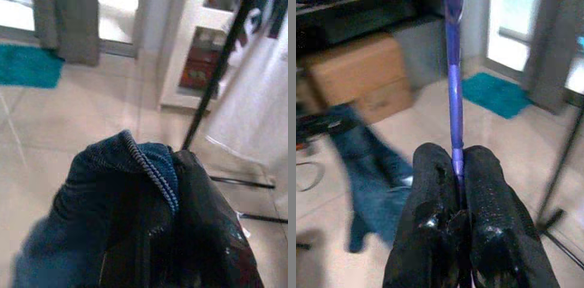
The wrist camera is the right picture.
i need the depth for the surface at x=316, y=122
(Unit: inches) It's 11 in away.
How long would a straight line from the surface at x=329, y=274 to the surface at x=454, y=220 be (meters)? Just about 1.01 m.
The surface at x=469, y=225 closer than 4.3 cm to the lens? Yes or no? No.
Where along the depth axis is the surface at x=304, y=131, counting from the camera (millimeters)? Around 291 mm.
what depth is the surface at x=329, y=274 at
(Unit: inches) 34 in or so.
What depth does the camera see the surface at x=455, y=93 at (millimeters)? It's 87 mm away.
